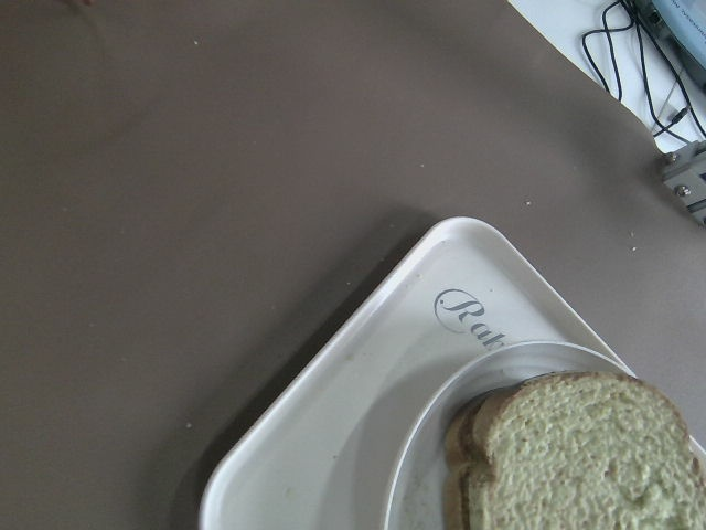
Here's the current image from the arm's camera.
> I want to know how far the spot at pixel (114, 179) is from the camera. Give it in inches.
10.0 in
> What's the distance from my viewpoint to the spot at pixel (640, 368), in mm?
331 mm
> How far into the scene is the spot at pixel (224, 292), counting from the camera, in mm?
257 mm
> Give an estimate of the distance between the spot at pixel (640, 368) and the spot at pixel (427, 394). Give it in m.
0.157 m
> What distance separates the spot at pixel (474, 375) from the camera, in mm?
237 mm
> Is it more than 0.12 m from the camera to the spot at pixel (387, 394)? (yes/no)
yes
